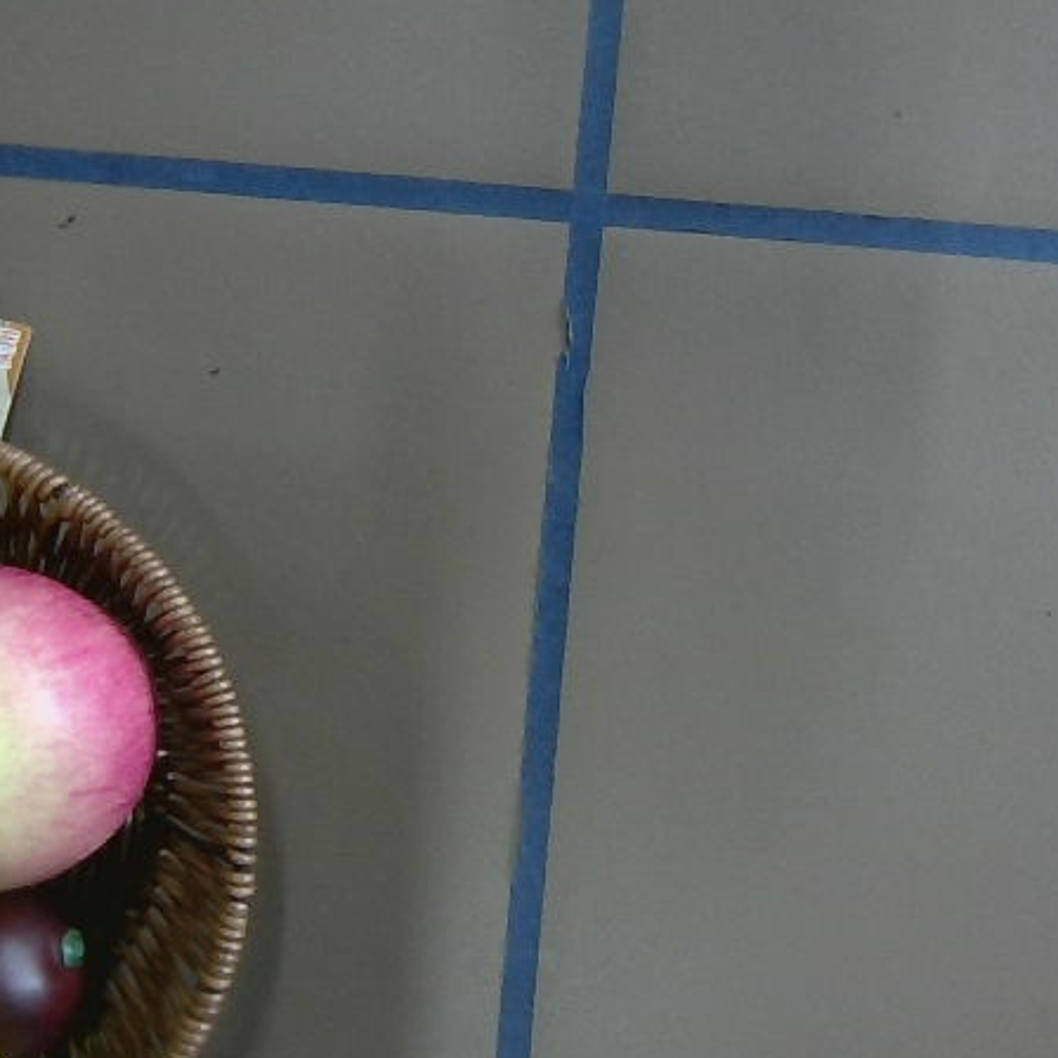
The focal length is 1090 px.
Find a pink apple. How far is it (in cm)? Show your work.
Location: (27, 681)
Edge pixels: (5, 568), (57, 873)
Size in the image = sqrt((57 - 5)^2 + (873 - 568)^2) = 309 px
Physical size: about 7.9 cm
Depth = focal length * physical size / size in the image = 1090 * 7.9 / 309 = 27.9 cm
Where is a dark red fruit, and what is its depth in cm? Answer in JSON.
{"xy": [17, 948], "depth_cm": 28.3}
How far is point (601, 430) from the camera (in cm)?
33.7
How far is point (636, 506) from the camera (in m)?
0.337
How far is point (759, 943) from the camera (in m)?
0.334
